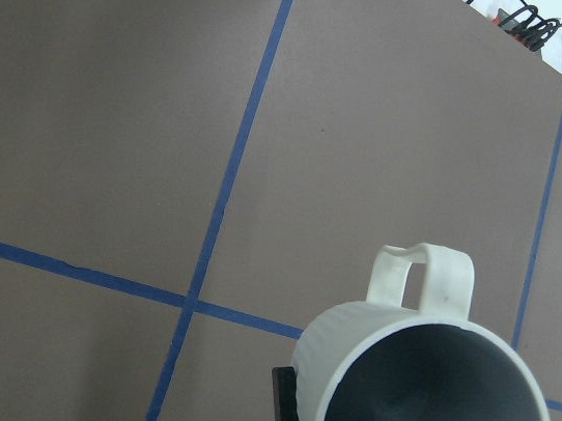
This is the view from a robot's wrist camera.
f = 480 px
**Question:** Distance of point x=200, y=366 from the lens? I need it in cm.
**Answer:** About 39.7 cm.

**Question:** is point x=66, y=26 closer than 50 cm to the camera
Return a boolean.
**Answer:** true

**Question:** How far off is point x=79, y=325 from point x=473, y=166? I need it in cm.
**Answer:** Just about 43.3 cm.

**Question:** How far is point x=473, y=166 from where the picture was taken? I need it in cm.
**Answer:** 54.6 cm, roughly.

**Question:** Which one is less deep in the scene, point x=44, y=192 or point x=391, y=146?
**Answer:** That's point x=44, y=192.

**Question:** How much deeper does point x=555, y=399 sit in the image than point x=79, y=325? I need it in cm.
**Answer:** About 25.1 cm.

